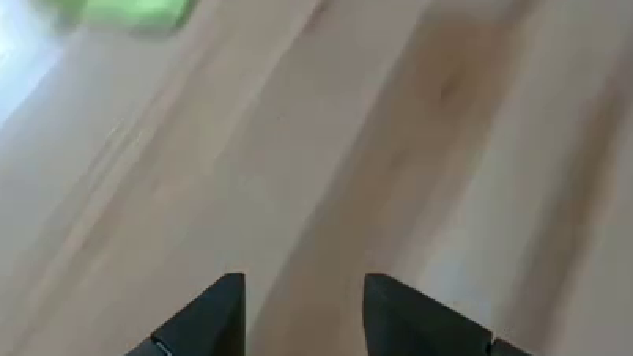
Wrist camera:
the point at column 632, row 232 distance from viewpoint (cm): 18.6
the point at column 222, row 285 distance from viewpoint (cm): 9.5
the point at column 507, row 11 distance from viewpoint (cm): 23.3
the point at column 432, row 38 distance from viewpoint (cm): 22.7
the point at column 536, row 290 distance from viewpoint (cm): 17.6
